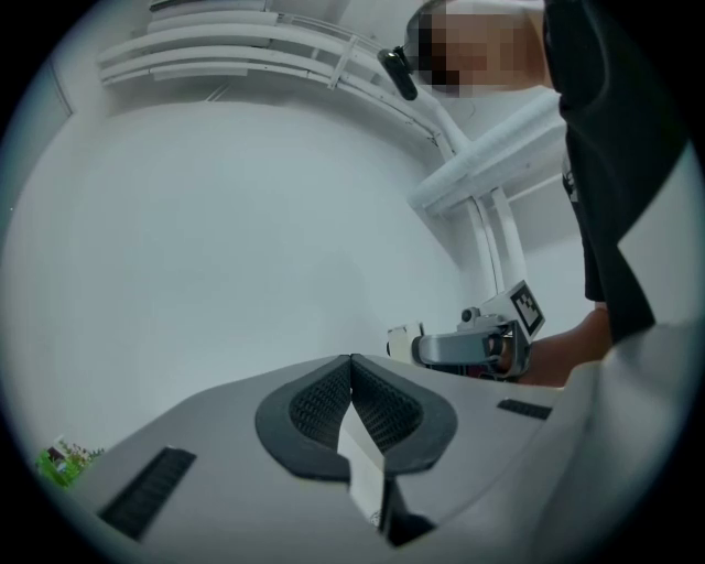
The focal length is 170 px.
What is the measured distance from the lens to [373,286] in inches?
33.54

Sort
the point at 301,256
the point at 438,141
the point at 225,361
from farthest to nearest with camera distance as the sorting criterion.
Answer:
the point at 438,141
the point at 301,256
the point at 225,361

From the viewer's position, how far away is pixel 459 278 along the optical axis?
1.23 meters

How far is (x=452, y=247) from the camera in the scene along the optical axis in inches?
49.36

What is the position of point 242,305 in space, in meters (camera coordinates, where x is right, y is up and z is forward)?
(-0.425, -0.098, 0.576)

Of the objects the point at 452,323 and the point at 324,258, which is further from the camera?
the point at 452,323

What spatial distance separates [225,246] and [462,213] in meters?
1.64

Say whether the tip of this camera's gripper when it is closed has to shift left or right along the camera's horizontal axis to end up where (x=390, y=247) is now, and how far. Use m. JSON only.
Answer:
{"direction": "right", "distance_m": 0.217}

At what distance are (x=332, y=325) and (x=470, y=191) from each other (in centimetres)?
117.0

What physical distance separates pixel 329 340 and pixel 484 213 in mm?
1230

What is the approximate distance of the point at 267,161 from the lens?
716 millimetres

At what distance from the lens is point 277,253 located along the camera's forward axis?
672 millimetres

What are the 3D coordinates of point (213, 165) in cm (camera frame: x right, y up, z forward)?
(-69.6, 57.7, 58.7)

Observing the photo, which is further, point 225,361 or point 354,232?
point 354,232

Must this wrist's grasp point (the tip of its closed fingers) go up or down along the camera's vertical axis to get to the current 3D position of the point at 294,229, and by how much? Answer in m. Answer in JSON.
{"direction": "up", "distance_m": 0.288}

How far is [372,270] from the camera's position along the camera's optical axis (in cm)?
86.7

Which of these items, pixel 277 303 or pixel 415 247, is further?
pixel 415 247

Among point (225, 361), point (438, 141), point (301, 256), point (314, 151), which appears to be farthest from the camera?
point (438, 141)

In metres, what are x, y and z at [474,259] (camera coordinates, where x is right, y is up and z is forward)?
(0.978, 0.170, 1.154)

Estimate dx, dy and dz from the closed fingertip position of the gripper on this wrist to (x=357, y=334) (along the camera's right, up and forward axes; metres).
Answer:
(0.017, -0.202, 0.655)

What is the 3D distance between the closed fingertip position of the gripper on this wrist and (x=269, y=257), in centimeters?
66.8

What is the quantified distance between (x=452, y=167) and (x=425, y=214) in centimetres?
41.1

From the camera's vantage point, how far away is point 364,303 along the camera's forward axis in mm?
811

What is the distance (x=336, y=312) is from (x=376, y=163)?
107.1 centimetres

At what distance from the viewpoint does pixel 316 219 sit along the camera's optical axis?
78.1 centimetres

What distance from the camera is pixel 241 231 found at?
617mm

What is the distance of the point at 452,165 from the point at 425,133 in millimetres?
612
